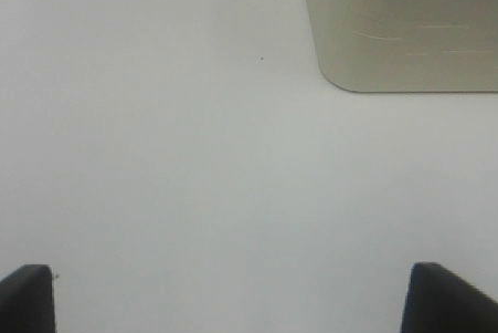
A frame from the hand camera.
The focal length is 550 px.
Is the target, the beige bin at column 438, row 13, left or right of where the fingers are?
right

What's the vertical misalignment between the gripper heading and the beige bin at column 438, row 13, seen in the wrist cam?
3.6 cm up

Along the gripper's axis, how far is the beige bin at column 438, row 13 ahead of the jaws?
23.2 cm

